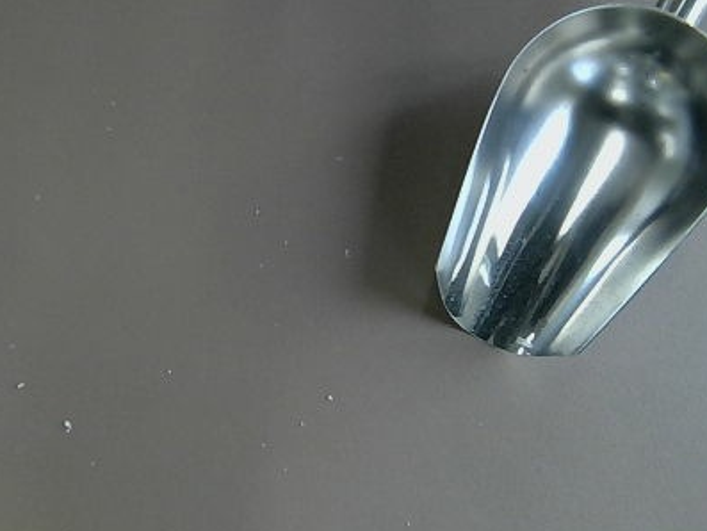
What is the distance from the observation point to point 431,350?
1.190 feet

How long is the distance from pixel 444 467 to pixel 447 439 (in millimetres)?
12

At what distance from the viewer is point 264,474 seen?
1.157ft

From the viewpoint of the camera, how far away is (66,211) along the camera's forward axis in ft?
1.188

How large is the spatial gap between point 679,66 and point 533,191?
7.6 centimetres

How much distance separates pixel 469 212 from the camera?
342 millimetres

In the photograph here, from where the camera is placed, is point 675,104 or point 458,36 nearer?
point 675,104

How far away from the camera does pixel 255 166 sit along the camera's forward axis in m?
0.369

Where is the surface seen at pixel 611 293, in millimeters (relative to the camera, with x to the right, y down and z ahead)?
(105, 11, 342)

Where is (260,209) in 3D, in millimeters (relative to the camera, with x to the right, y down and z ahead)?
(-42, -25, 366)

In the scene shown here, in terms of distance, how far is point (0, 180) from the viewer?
0.362 m

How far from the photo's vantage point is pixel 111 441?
0.351 meters

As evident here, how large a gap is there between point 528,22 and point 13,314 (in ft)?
0.878

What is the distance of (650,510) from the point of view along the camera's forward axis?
0.359 metres

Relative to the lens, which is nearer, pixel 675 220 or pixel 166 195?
pixel 675 220

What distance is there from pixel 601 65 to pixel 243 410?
0.693 feet

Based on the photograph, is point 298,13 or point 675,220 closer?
point 675,220

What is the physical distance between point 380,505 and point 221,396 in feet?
0.269

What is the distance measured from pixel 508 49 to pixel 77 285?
0.730ft

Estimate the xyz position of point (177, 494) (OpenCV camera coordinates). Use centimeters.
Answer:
(-7.5, 9.8, 35.0)

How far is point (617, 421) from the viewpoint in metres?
0.363
